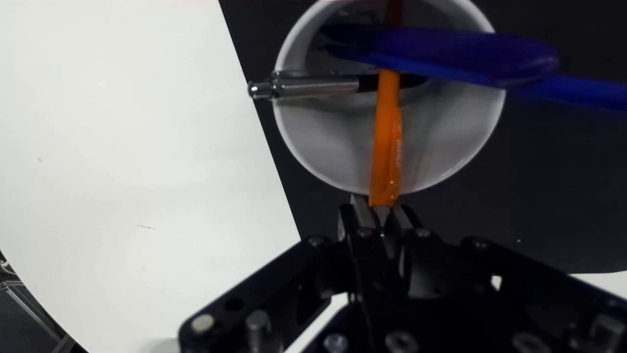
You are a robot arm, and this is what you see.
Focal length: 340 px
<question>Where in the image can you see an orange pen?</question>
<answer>[384, 147]</answer>
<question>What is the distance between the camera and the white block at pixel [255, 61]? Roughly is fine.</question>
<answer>This image doesn't seem to have a white block in it.</answer>
